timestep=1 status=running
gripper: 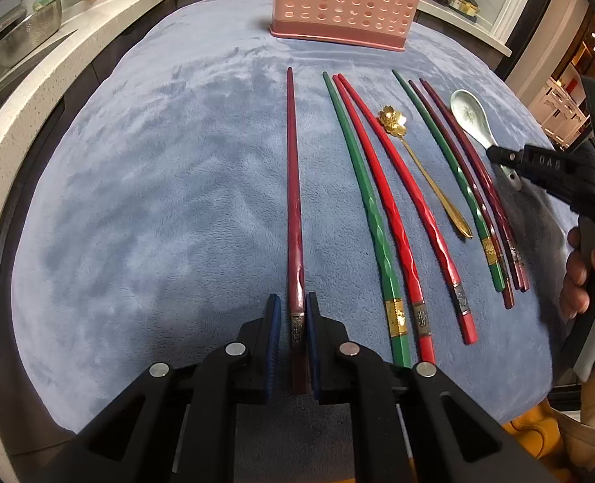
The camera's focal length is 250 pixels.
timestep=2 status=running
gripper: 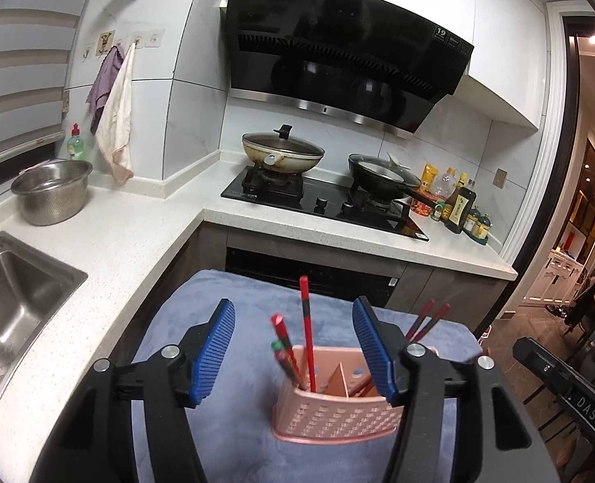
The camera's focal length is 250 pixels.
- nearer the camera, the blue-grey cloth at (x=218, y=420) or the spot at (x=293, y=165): The blue-grey cloth at (x=218, y=420).
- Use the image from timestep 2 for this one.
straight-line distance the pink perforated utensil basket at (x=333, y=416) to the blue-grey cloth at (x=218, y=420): 16.0 centimeters.
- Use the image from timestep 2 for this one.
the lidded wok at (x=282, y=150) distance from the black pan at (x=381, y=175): 37.7 centimeters.
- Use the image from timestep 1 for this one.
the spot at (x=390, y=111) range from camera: 17.3 centimeters.
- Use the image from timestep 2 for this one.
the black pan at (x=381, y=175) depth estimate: 87.9 centimeters.
